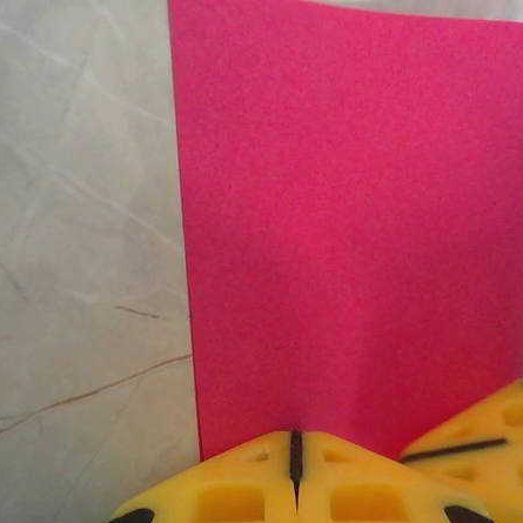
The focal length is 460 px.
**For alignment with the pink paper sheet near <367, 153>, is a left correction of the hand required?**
no

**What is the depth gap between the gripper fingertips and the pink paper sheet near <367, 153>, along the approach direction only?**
20 millimetres along the approach axis.

